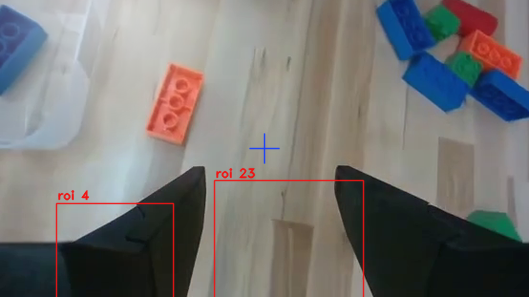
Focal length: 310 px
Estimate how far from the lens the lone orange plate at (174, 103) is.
0.266 m
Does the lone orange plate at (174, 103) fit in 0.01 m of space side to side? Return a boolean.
false
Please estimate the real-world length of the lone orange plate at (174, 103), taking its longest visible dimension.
0.066 m
